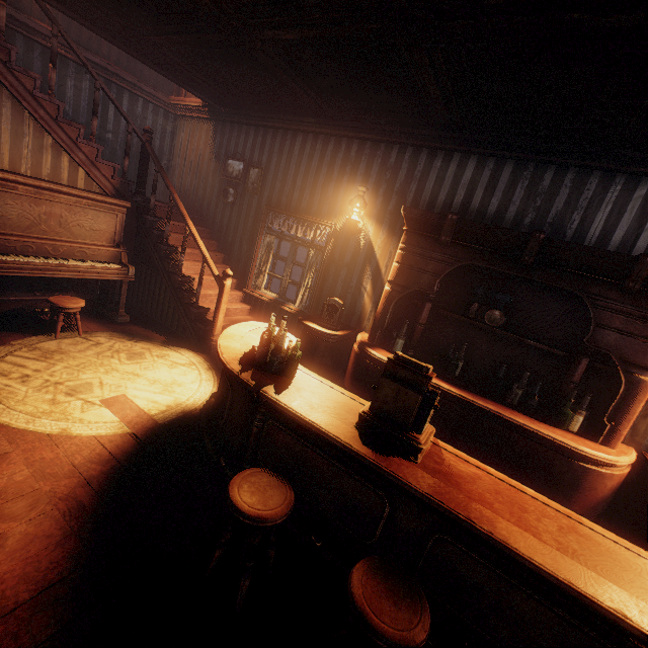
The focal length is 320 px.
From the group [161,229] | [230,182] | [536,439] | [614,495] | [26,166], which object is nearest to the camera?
[536,439]

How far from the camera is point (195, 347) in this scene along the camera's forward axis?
17.0ft

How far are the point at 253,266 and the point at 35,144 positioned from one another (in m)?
3.43

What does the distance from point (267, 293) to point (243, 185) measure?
2.14 metres

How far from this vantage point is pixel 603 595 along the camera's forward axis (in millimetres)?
1547

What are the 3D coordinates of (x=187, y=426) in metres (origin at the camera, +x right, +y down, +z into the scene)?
(-1.40, 1.06, 3.34)

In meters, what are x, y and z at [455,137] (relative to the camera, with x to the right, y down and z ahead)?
(1.71, -2.44, 4.23)

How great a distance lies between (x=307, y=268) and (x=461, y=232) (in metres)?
2.56

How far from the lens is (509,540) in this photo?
172 cm

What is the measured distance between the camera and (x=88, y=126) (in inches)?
232

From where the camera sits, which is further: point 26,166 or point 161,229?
point 161,229

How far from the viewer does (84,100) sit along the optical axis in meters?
5.71

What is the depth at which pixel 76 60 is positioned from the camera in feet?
17.6

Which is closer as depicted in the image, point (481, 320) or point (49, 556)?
point (49, 556)

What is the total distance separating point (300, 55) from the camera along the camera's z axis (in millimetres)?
3486

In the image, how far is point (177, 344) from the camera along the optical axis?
5086 millimetres

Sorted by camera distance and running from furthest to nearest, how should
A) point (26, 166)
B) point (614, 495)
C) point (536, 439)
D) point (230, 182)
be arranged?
point (230, 182) → point (26, 166) → point (614, 495) → point (536, 439)

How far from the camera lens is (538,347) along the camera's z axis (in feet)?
13.1

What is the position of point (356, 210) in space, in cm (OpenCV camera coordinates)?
(50, -172, 488)

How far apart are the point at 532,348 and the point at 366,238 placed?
8.97ft

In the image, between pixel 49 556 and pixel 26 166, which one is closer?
pixel 49 556

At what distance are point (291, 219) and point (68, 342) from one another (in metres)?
3.73

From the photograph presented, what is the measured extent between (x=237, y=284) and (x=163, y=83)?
4382 mm
